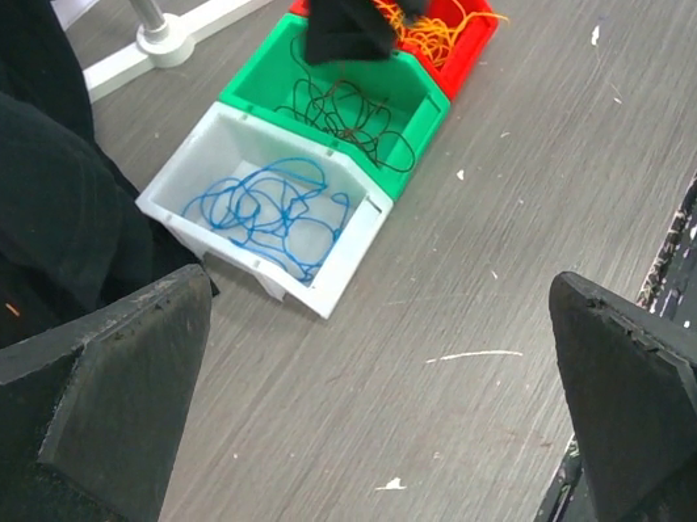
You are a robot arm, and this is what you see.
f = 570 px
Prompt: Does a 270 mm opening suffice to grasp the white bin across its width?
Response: yep

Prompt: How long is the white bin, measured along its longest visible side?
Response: approx. 185 mm

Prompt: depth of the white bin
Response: approx. 532 mm

